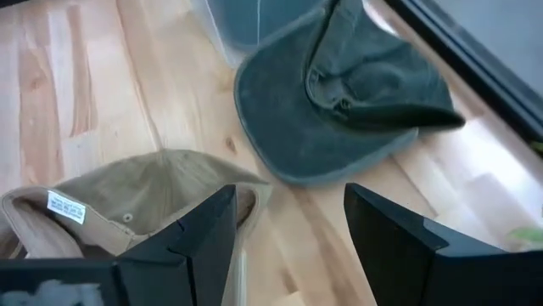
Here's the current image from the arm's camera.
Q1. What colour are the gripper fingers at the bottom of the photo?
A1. Black.

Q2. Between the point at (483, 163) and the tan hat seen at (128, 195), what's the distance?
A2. 355 mm

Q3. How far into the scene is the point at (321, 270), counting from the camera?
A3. 243 mm

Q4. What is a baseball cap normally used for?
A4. It is worn on the head, often to shade the eyes and face from the sun.

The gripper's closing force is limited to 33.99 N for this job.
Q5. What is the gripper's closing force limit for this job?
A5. The closing force limit is 33.99 N.

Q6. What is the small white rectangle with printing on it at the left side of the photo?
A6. It is a fabric label or tag.

